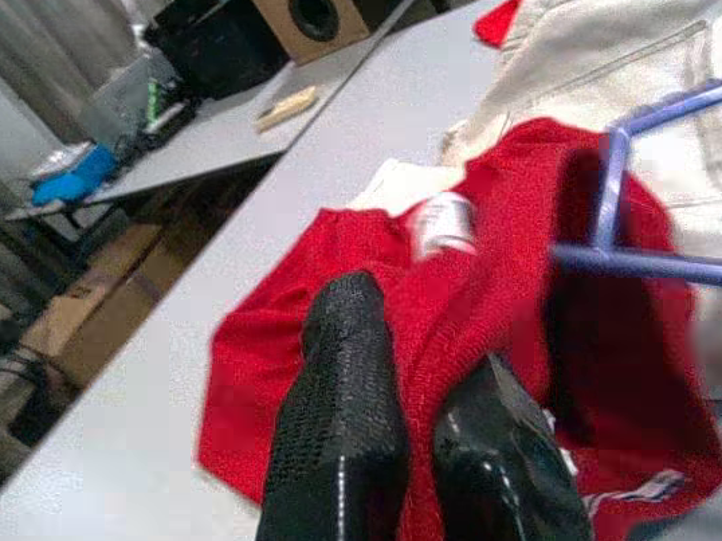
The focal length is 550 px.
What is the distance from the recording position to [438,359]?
0.065m

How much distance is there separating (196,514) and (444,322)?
0.350m

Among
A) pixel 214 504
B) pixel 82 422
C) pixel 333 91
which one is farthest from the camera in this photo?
pixel 333 91

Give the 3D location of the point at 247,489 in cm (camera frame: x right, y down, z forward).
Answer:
(-6.8, 13.1, 32.7)

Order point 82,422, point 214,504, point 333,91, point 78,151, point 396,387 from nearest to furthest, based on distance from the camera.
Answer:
point 396,387 → point 214,504 → point 82,422 → point 333,91 → point 78,151

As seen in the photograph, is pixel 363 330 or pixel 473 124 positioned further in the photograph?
pixel 473 124

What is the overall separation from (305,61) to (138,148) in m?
0.497

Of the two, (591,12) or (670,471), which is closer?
(670,471)

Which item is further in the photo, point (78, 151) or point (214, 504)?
point (78, 151)

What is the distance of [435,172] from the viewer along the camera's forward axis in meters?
0.457

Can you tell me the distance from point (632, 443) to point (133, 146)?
4.354 feet

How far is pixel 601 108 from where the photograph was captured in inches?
14.60

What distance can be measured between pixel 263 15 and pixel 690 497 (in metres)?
1.070

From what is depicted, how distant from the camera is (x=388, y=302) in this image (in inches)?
2.88

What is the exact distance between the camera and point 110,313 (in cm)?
120.1

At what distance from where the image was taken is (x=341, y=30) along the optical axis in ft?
3.215

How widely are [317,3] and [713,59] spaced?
2.549ft

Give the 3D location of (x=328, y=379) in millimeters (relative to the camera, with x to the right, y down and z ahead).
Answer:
(-4, 12, 62)

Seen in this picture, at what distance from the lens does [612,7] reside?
14.70 inches

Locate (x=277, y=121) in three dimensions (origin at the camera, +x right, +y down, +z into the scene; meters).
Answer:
(-0.139, -0.245, 0.888)

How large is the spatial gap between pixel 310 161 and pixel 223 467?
1.494 feet

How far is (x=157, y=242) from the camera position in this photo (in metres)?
1.291

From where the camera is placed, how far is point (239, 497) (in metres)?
0.349
